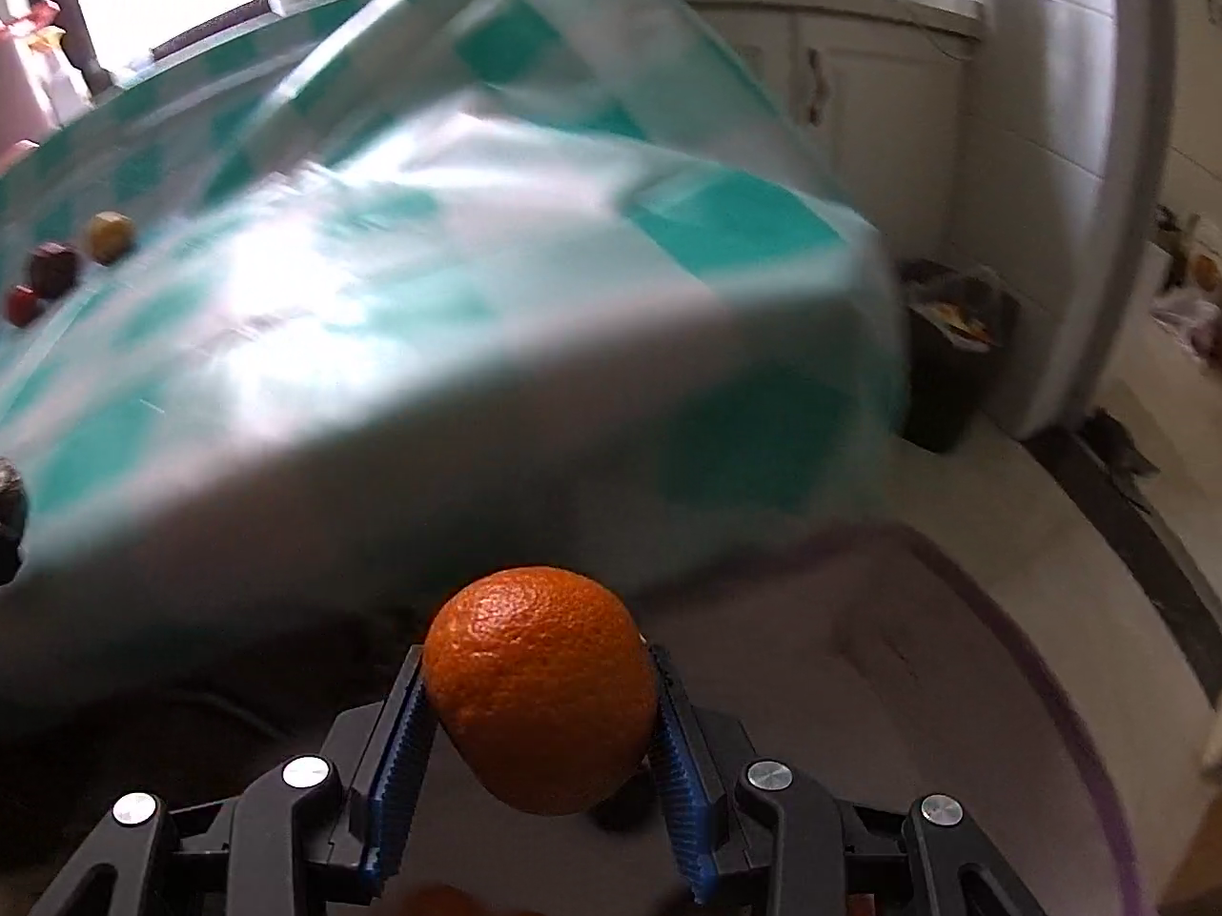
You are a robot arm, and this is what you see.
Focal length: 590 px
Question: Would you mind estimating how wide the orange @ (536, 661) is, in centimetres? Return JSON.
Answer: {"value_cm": 3.6}

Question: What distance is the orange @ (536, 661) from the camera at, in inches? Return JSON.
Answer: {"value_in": 3.5}

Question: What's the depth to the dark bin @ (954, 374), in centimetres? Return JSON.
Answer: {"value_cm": 77.4}

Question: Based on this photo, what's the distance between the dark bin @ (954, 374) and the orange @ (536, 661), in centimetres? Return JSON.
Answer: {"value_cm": 100.9}

